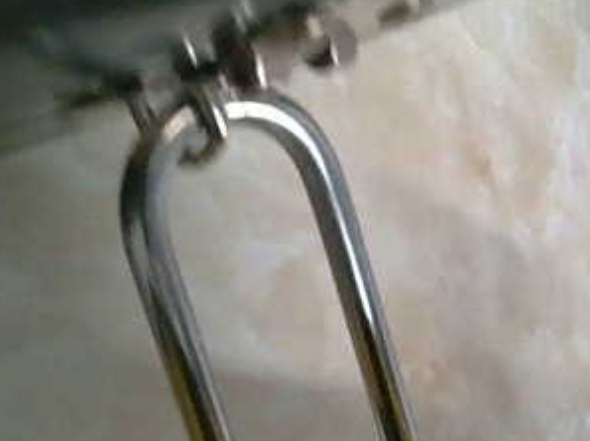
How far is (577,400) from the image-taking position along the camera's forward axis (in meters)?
0.291

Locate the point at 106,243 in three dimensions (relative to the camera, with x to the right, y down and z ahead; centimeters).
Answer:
(-3.2, 0.4, 13.5)

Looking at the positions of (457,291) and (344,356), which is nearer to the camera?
(344,356)

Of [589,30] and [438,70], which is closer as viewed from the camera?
[438,70]

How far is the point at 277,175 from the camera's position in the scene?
0.175 metres

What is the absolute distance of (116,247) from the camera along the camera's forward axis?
0.136 metres

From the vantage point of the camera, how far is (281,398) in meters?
0.161

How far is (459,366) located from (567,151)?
0.150 metres

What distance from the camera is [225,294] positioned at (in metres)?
0.155

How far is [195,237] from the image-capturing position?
0.152 meters

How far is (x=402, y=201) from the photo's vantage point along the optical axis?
21.5 cm

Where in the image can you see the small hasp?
[207, 112]

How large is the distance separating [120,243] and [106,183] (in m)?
0.011

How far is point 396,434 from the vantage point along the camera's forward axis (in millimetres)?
99

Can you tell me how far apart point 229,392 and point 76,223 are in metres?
0.044

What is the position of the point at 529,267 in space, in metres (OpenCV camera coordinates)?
(0.085, 0.017, 0.277)

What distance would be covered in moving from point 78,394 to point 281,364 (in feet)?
0.163
